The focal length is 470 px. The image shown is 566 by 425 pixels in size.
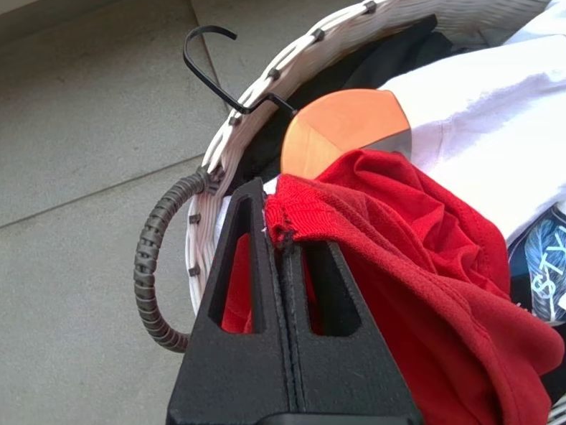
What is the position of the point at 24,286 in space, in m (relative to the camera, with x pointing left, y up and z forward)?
(0.390, -0.112, 0.661)

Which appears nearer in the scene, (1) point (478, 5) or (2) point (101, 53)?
(1) point (478, 5)

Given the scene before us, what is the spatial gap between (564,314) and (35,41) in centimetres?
69.0

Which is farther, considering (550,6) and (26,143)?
(26,143)

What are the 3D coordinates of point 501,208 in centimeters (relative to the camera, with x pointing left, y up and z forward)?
(-14.7, 0.3, 33.4)

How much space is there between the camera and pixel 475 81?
333 mm

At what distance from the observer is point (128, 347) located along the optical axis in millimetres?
692

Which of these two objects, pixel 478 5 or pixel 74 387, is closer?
pixel 478 5

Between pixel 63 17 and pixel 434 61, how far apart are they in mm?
515

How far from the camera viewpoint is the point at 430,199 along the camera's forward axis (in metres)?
0.32

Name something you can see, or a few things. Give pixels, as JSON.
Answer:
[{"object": "red fabric", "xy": [414, 293]}]

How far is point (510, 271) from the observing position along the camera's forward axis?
0.33 m

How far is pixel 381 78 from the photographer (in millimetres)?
376

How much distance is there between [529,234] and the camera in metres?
0.34

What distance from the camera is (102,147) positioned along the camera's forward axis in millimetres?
665

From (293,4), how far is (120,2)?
0.823 feet

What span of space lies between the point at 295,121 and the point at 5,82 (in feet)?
1.67

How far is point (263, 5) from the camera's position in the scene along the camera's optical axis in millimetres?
687
